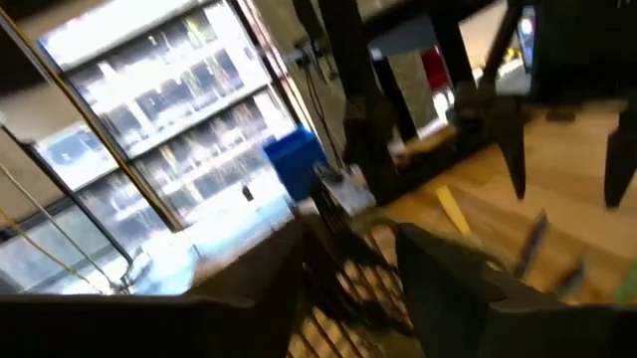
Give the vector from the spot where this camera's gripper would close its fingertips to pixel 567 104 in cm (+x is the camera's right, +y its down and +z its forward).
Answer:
(19.3, -8.3, 15.3)

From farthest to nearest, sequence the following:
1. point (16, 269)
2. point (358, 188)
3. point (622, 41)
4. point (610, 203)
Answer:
point (16, 269)
point (358, 188)
point (610, 203)
point (622, 41)

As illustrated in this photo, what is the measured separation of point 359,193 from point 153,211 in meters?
2.907

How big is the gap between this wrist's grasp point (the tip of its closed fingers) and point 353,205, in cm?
43.3

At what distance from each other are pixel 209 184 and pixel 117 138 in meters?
0.849

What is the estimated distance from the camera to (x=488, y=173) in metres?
0.483

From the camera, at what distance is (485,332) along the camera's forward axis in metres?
0.056

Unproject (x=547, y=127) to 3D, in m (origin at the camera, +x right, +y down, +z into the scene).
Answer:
(0.365, -0.088, 0.514)

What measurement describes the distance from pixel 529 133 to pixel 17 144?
3278 mm

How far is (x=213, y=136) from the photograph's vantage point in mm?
2949

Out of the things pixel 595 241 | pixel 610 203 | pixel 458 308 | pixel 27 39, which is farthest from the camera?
pixel 27 39

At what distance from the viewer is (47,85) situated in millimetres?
2420

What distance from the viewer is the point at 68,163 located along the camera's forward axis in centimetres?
263.3

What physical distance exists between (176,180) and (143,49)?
113.6cm

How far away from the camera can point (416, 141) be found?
2.201ft

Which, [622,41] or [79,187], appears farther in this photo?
[79,187]

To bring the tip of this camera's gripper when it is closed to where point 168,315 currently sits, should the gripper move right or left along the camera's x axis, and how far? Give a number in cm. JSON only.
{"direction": "left", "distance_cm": 2.7}

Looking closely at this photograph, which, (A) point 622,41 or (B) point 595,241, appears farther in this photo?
(B) point 595,241

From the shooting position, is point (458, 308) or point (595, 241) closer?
point (458, 308)

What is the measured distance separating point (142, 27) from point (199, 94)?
2.119 feet

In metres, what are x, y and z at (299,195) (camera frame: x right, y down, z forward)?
(-0.174, 0.101, 2.514)

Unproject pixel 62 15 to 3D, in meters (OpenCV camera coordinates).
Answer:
(-1.874, -1.208, 2.305)

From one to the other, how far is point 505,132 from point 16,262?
358.6cm

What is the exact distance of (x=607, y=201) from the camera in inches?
10.01

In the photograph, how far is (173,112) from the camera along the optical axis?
110.43 inches

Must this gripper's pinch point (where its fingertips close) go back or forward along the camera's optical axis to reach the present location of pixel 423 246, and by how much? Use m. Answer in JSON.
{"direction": "back", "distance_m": 0.027}

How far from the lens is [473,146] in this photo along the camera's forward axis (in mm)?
546
